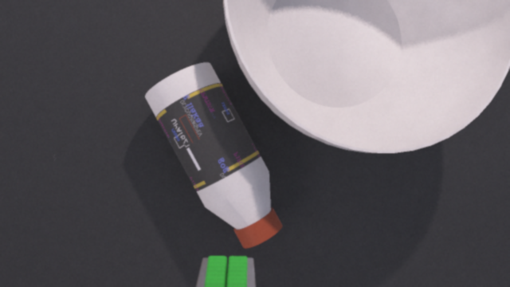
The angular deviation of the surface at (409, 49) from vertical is 45°.
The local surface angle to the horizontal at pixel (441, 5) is 57°.
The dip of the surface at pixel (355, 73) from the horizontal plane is 0°.
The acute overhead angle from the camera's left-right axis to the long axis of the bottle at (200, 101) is 61°.
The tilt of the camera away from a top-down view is 10°.
